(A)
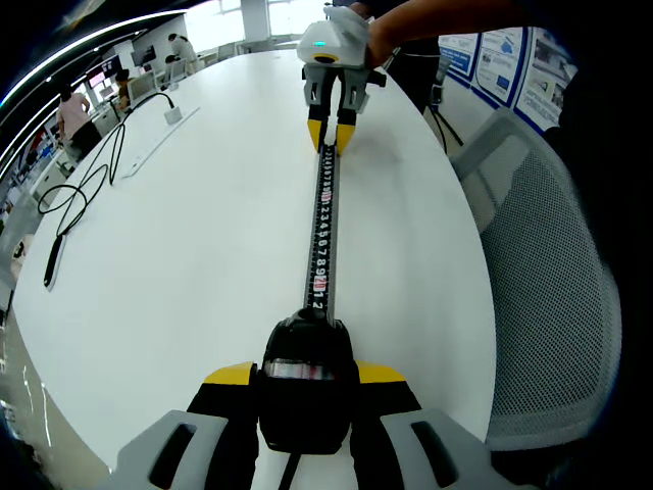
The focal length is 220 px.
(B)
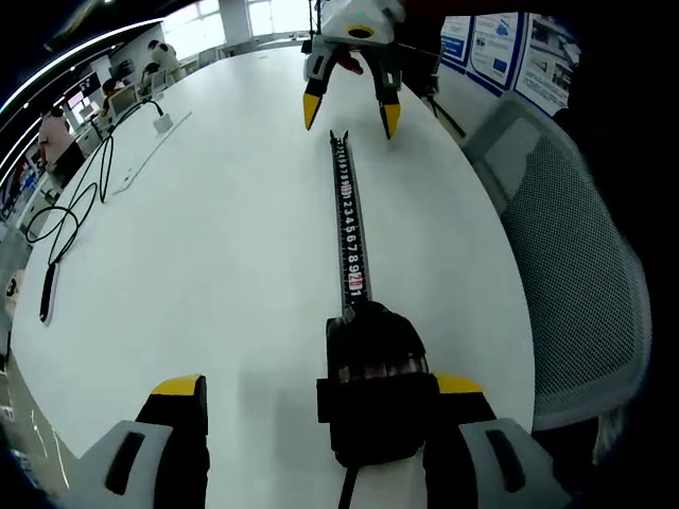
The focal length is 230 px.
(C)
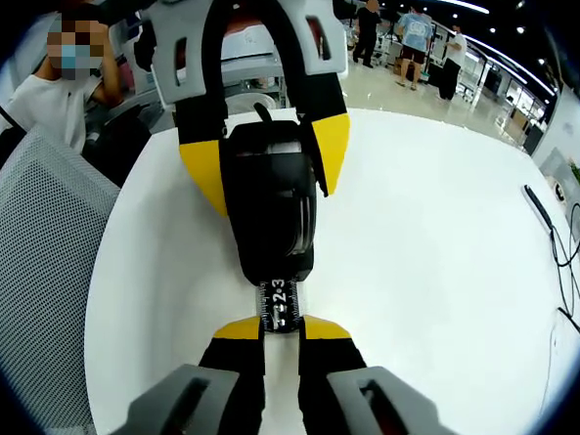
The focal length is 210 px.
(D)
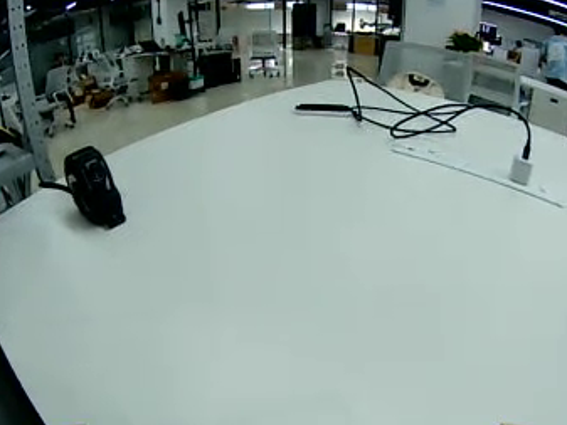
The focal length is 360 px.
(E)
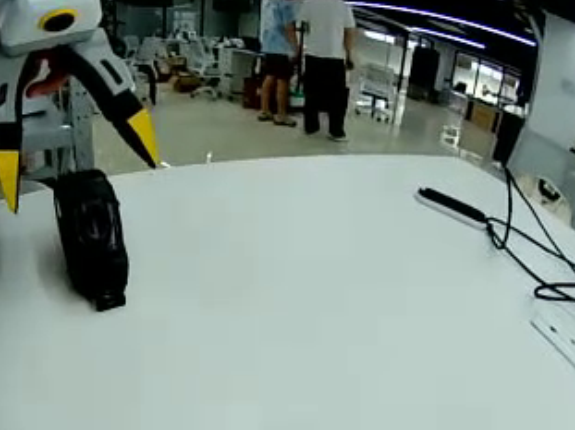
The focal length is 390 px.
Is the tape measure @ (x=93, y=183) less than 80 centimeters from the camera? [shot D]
Yes.
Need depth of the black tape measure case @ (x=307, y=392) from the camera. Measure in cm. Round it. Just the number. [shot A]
8
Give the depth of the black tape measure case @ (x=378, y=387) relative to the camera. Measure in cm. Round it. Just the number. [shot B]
8
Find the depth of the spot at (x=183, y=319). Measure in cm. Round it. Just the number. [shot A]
17
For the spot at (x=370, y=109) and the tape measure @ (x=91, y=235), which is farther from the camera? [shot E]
spot at (x=370, y=109)
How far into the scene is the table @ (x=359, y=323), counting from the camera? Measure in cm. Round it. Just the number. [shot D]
26
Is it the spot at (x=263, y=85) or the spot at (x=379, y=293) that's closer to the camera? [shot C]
spot at (x=379, y=293)
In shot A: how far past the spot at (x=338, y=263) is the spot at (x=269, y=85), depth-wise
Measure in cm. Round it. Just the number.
27
